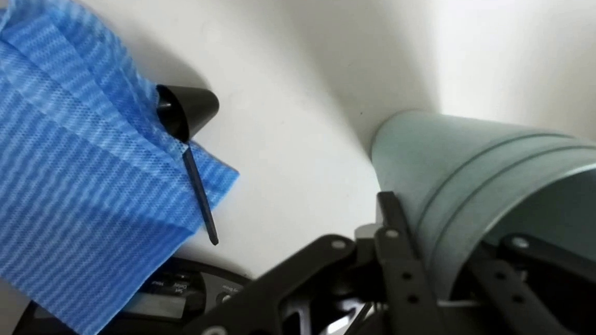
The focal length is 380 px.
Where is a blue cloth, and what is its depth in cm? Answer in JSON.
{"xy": [100, 213], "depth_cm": 24.9}
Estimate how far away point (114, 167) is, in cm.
23.5
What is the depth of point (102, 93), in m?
0.21
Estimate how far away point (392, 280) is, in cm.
9.5
